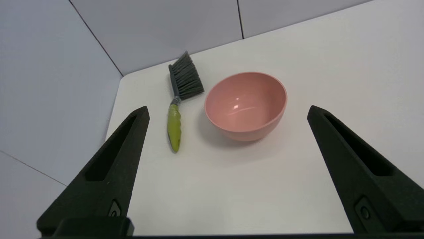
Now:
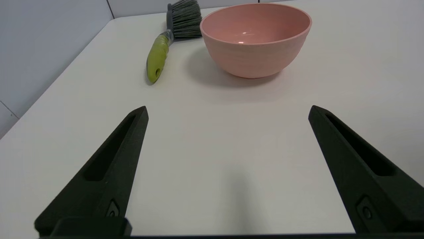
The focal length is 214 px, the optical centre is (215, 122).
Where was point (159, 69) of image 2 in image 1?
[179, 139]
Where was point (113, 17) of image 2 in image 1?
[122, 75]
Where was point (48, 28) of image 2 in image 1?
[85, 118]
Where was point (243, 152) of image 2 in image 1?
[253, 209]
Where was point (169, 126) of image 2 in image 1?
[198, 192]
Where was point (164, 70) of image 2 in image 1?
[182, 138]
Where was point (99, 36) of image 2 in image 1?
[117, 99]
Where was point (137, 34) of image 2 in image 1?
[148, 93]
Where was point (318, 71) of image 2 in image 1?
[300, 122]
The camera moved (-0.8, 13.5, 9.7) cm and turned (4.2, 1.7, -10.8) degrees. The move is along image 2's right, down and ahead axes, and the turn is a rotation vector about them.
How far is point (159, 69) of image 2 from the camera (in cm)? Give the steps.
In image 1: (179, 139)
Lens distortion: small
Without the rotation = (179, 139) rotated by (-4.2, -1.7, 10.8) degrees = (168, 147)
Shift in y = 147 − 69 = 78 px
Pixels from centre = 147 − 122 = 25 px
Depth = (focal length × move down − pixels from centre × move ahead) / shift = (214 × 13.5 − 25 × 9.7) / 78 = (2889 − 242.5) / 78 = 2646.5 / 78 = 33.9 cm
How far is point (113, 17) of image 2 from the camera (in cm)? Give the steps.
In image 1: (122, 75)
Lens distortion: small
Without the rotation = (122, 75) rotated by (-4.2, -1.7, 10.8) degrees = (125, 74)
Shift in y = 74 − 17 = 57 px
Pixels from centre = 74 − 122 = -48 px
Depth = (focal length × move down − pixels from centre × move ahead) / shift = (214 × 13.5 − (-48) × 9.7) / 57 = (2889 − (-465.6)) / 57 = 3354.6 / 57 = 58.9 cm
